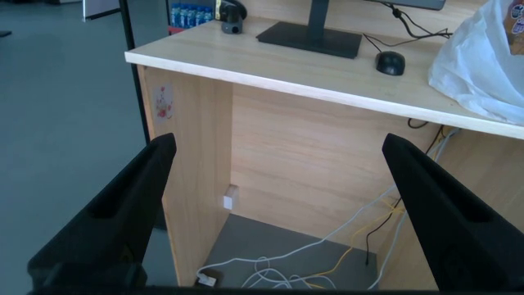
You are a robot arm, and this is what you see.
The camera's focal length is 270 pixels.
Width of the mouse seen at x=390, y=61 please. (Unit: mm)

Around 53 millimeters, I'd say.

